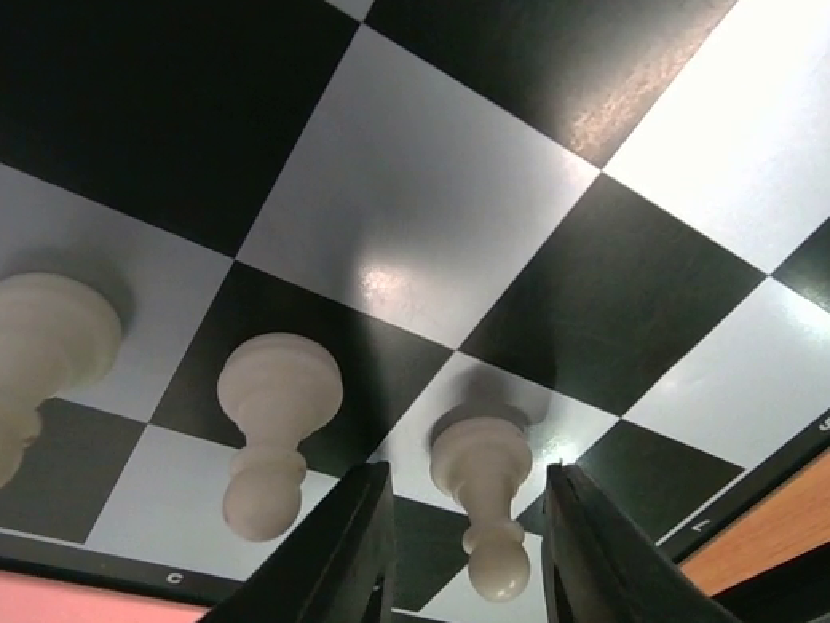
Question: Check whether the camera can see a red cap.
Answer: No.

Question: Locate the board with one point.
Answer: (441, 210)

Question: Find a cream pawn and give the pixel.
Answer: (486, 484)

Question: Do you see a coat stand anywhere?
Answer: No.

